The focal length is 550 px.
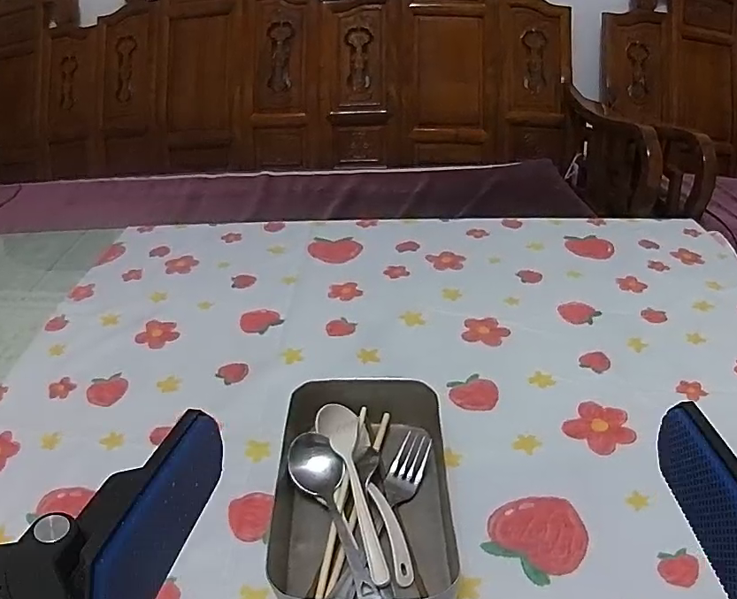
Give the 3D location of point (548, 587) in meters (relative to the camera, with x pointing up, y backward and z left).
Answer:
(-0.209, -0.335, -0.121)

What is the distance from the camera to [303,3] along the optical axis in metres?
1.33

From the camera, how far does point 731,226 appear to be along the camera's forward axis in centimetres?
100.5

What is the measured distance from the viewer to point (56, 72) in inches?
55.34

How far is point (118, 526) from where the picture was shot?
0.08m

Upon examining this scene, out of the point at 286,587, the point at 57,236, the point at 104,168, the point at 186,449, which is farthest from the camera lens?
the point at 104,168

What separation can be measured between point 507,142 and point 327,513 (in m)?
1.25

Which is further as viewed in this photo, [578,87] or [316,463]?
[578,87]

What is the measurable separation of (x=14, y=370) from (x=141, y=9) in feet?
4.07

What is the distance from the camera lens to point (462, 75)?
137.3 cm

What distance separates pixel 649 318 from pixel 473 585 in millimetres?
420

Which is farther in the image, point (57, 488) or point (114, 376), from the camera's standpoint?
point (114, 376)

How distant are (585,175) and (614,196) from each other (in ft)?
0.60

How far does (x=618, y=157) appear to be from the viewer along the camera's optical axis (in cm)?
103.7

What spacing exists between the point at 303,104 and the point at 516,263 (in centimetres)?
91.7

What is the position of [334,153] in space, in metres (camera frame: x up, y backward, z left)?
(0.395, -1.448, 0.097)

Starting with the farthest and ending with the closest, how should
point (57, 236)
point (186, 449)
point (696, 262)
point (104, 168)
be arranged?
point (104, 168)
point (57, 236)
point (696, 262)
point (186, 449)

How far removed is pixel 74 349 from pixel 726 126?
1.75 metres

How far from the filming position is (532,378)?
0.53 metres

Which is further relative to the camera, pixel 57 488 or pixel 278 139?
pixel 278 139

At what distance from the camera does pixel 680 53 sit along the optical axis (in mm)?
1298

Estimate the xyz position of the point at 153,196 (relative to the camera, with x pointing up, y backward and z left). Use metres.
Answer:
(0.252, -1.308, 0.559)

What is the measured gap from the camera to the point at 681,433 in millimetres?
95
